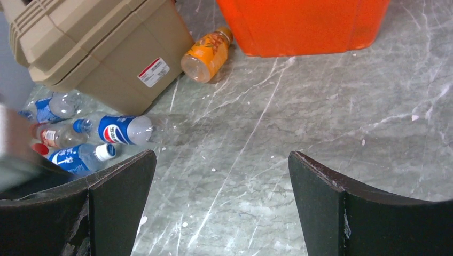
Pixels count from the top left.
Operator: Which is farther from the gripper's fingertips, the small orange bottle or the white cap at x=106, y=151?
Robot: the white cap
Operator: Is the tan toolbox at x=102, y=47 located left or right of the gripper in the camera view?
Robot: left
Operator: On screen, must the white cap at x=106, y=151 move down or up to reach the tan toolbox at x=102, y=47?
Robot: up
